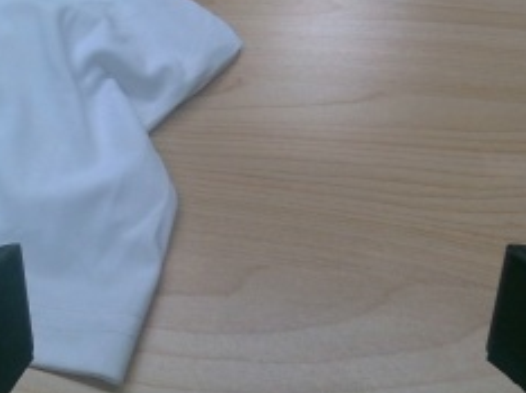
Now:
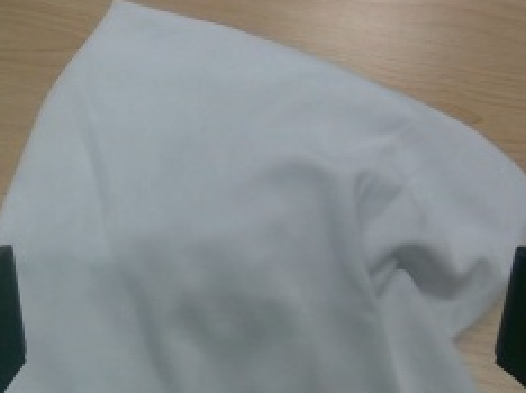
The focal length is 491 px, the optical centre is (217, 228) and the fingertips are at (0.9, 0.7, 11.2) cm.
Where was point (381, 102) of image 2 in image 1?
out of view
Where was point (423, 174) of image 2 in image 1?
[135, 19]
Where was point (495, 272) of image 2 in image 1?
[179, 76]
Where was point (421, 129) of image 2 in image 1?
out of view
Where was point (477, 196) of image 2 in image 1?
[178, 34]
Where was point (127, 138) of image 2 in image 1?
out of view
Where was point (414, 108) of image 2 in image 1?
out of view
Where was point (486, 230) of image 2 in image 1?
[181, 53]
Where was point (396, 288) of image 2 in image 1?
[103, 89]
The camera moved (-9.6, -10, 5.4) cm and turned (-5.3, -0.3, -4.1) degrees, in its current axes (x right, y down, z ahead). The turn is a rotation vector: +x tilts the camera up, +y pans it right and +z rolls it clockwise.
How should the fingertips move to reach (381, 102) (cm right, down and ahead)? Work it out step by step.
In image 1: out of view, so can't triangulate
Depth by eye ≈ 16.5 cm
Right of the camera = (x − centre x) × depth / focal length = (381 − 217) × 16.5 / 491 = 5.5 cm
Down from the camera = (y − centre y) × depth / focal length = (102 − 228) × 16.5 / 491 = -4.2 cm
From the fingertips = (right, down, depth) − fingertips = (5.5, -4.2, 16.5) − (0.9, 0.7, 11.2) = (4.6, -4.9, 5.3) cm
Is that point where the fingertips would close? no
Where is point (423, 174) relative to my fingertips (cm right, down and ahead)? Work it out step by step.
In image 1: (135, 19)
Lens distortion: small
Corrected for the turn = (135, 19) rotated by (5.3, 0.3, 4.1) degrees = (151, -42)
Parallax in x = 151 − 423 = -272 px
Pixels from centre = 151 − 217 = -66 px
Depth = (focal length × move right − pixels from centre × move ahead) / parallax = (491 × (-9.6) − (-66) × 5.4) / (-272) = (-4713.6 − (-356.4)) / (-272) = -4357.2 / (-272) = 16.0 cm
Right of the camera = (x − centre x) × depth / focal length = (423 − 217) × 16.0 / 491 = 6.7 cm
Down from the camera = (y − centre y) × depth / focal length = (174 − 228) × 16.0 / 491 = -1.8 cm
From the fingertips = (right, down, depth) − fingertips = (6.7, -1.8, 16.0) − (0.9, 0.7, 11.2) = (5.8, -2.5, 4.8) cm
Is that point where the fingertips would close? no
